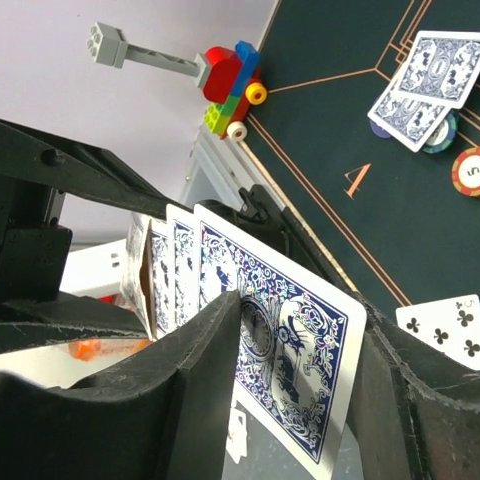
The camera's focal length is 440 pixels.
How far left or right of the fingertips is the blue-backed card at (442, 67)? 5.3 inches right
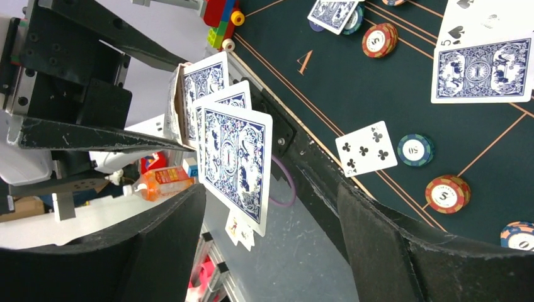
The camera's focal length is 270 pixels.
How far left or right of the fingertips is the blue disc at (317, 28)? 3.0 inches right
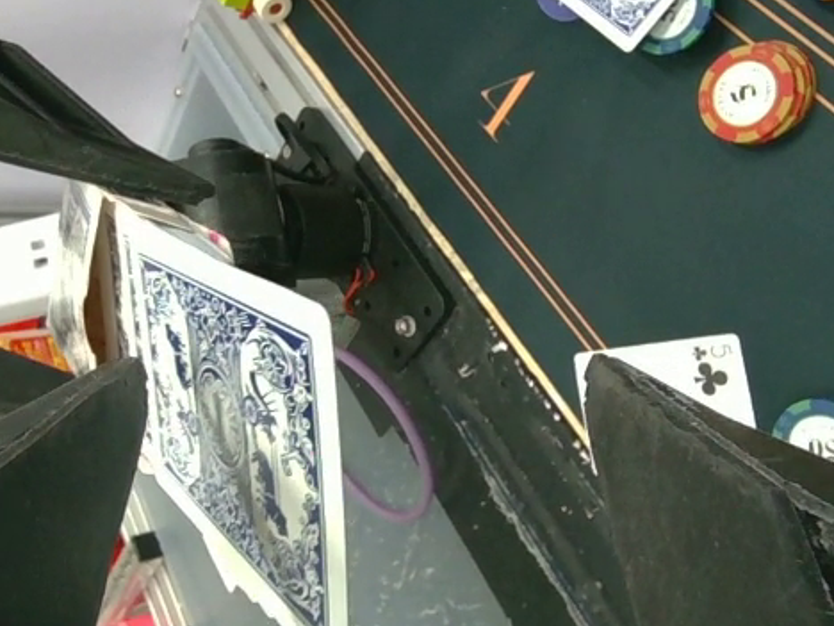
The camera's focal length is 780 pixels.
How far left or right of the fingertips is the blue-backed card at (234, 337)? 0.8 inches left
